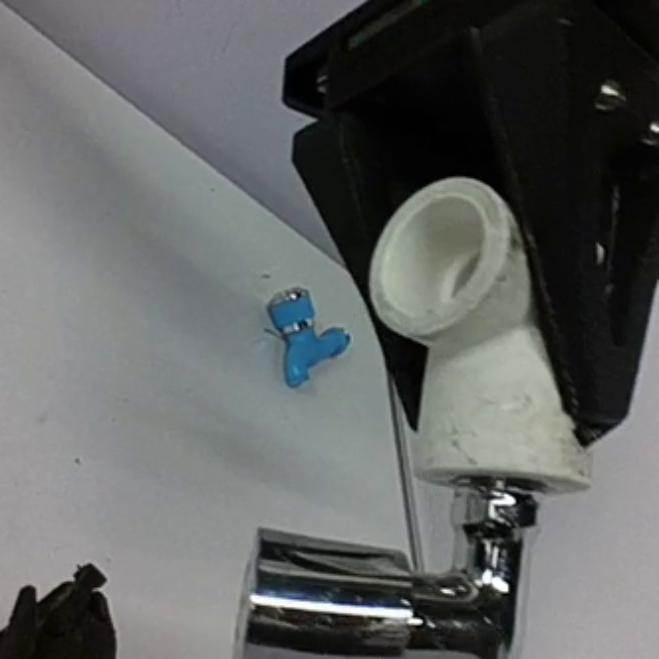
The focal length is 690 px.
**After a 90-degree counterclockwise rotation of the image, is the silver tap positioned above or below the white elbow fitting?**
below

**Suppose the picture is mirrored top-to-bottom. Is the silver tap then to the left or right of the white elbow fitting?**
left

